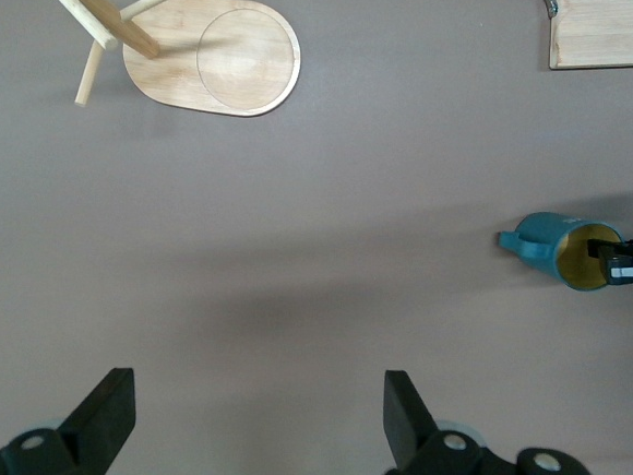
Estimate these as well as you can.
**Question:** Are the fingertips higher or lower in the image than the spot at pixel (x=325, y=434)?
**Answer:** higher

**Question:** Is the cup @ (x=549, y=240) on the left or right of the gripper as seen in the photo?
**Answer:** right

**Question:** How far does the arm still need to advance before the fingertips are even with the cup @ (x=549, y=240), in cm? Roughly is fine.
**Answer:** 32

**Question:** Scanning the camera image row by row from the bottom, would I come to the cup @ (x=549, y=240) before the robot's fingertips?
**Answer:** no

